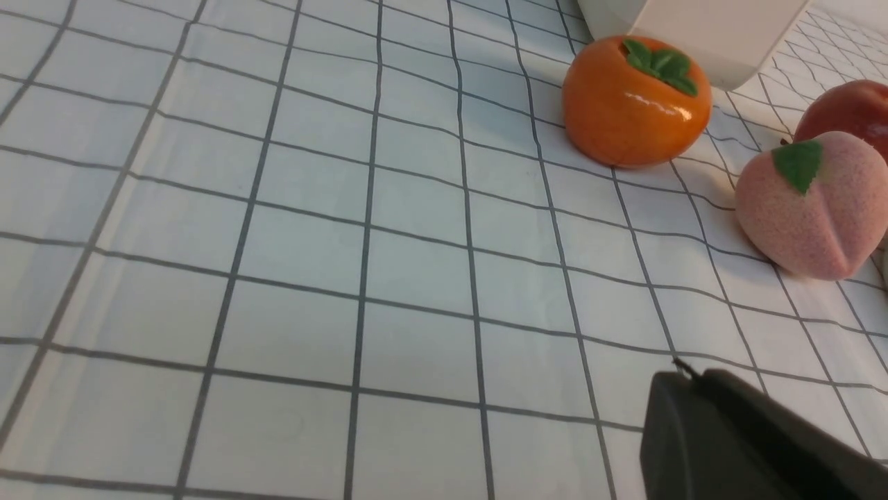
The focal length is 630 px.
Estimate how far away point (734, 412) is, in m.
0.099
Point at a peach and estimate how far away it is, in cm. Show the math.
Position in the image: (812, 185)
Edges: (812, 139), (812, 276)
Size in pixels = 276 - 139 = 137 px
Physical size ~ 7.4 cm
Depth = focal length * physical size / size in pixels = 630 * 7.4 / 137 = 34.0 cm
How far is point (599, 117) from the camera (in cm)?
34.4
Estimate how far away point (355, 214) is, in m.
0.270
